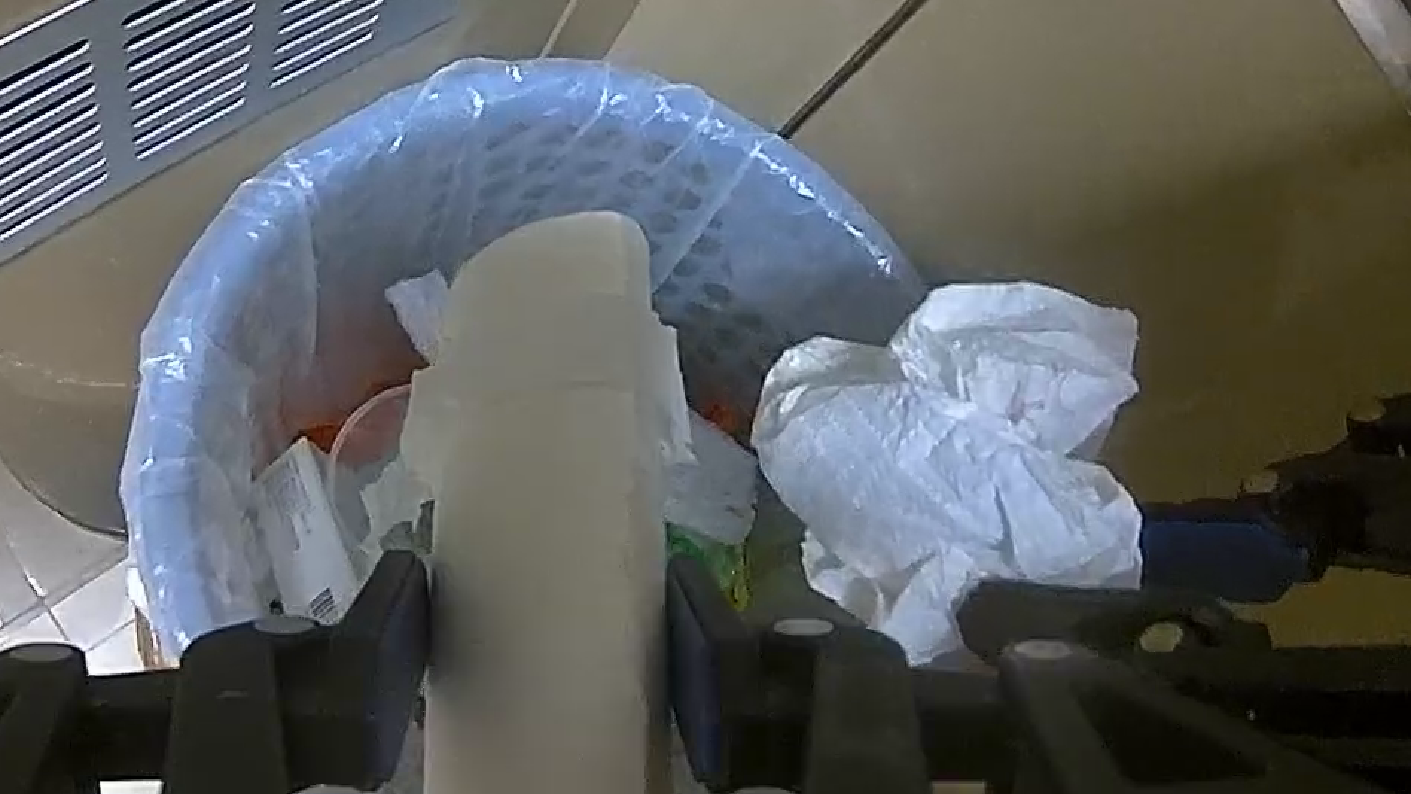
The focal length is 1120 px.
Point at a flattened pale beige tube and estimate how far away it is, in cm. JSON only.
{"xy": [557, 544], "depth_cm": 13.7}
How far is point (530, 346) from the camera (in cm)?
15.8
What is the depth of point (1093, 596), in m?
0.162
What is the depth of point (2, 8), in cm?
16.4
